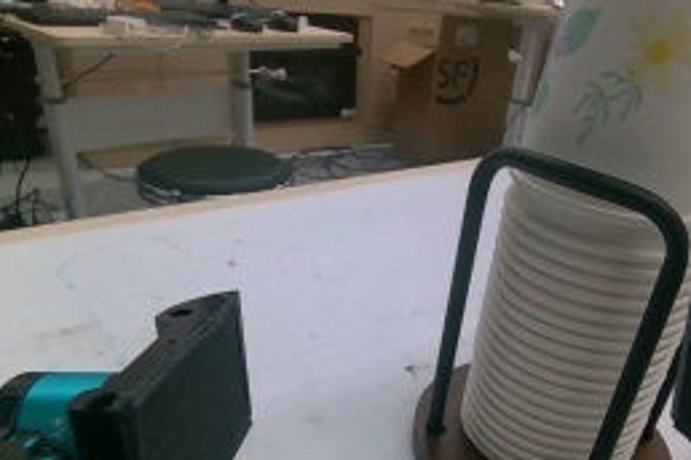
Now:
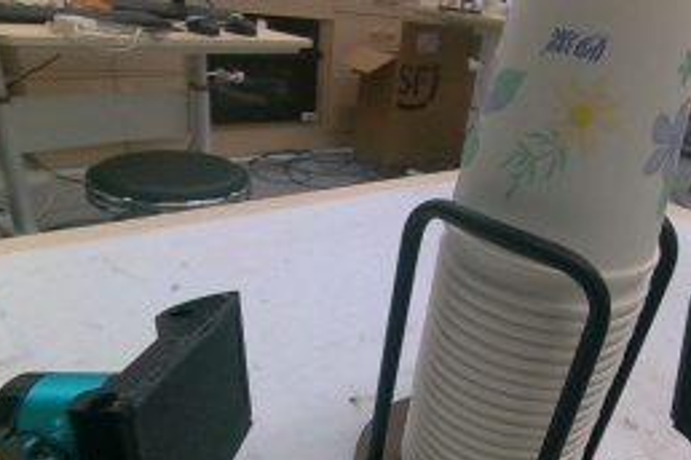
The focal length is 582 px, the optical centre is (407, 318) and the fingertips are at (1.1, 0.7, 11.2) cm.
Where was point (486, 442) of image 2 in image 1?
[551, 398]
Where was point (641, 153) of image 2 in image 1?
out of view
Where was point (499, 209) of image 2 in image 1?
[571, 153]
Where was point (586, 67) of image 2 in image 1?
[663, 2]
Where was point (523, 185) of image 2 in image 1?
[597, 128]
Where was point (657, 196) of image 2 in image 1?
out of view
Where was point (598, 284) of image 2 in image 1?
[677, 226]
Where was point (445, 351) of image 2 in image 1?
[511, 305]
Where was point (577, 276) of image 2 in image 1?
[654, 217]
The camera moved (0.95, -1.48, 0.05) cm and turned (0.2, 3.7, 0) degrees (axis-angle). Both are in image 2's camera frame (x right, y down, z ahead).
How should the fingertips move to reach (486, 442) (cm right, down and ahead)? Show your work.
Same point in image 1: (551, 398)
Lens distortion: small
Corrected for the turn = (551, 398) rotated by (-0.2, -3.7, 0) degrees = (512, 399)
Shift in y = 399 - 442 = -43 px
Pixels from centre = 399 - 318 = 81 px
Depth = (focal length × move down - pixels from centre × move ahead) / shift = (582 × (-1.48) - 81 × 0.05) / (-43) = (-861.36 - 4.05) / (-43) = -865.41 / (-43) = 20.1 cm
Right of the camera = (x - centre x) × depth / focal length = (486 - 407) × 20.1 / 582 = 2.7 cm
Down from the camera = (y - centre y) × depth / focal length = (442 - 318) × 20.1 / 582 = 4.3 cm
From the fingertips = (right, down, depth) - fingertips = (2.7, 4.3, 20.1) - (1.1, 0.7, 11.2) = (1.6, 3.6, 8.9) cm
If I closed now, would that point be between the fingertips? no
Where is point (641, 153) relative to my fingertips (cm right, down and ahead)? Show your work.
Same point in image 1: out of view, so can't triangulate
Estimated depth ≈ 15.4 cm
Right of the camera = (x - centre x) × depth / focal length = (641 - 407) × 15.4 / 582 = 6.2 cm
Down from the camera = (y - centre y) × depth / focal length = (153 - 318) × 15.4 / 582 = -4.4 cm
From the fingertips = (right, down, depth) - fingertips = (6.2, -4.4, 15.4) - (1.1, 0.7, 11.2) = (5.1, -5.1, 4.2) cm
If I closed now, would that point be between the fingertips? no
